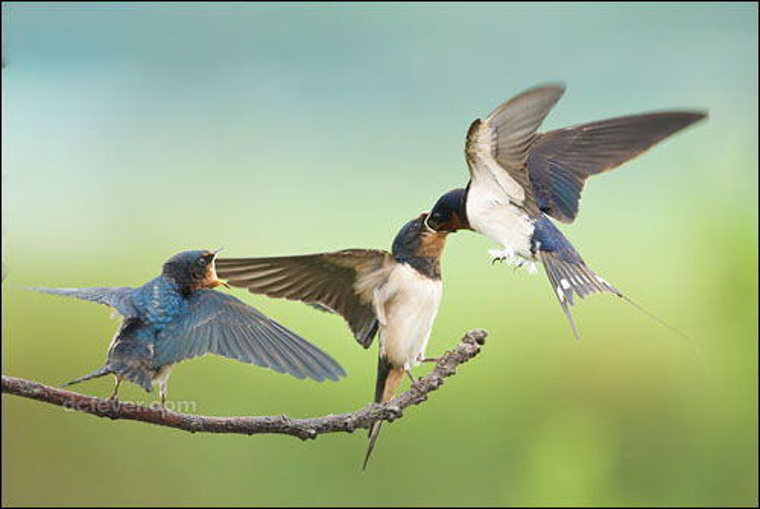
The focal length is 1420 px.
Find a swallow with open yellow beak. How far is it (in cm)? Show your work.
Position in the image: (193, 327)
Endpoints: (38, 287), (342, 369)
Span in pixels = sqrt((342 - 38)^2 + (369 - 287)^2) = 315 px
Real span: about 16.5 cm
Depth = focal length * real span / span in pixels = 1420 * 16.5 / 315 = 74.4 cm
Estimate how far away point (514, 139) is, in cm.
78.0
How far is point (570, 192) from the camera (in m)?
1.001
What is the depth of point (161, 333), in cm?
74.6
